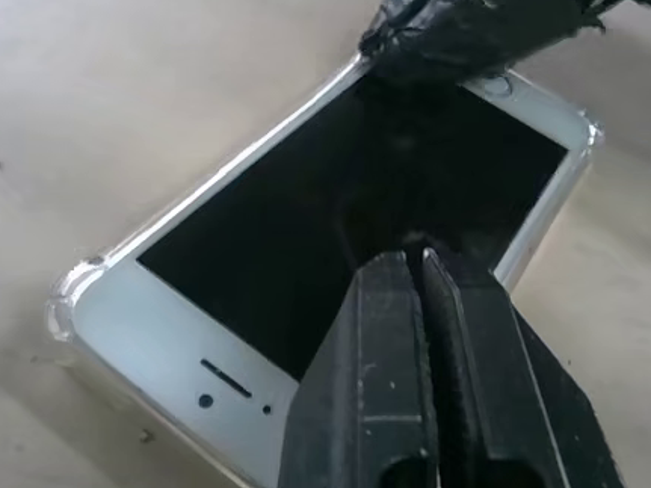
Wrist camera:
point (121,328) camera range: 10.0 cm
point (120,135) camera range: 12.7 cm
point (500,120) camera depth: 14.2 cm
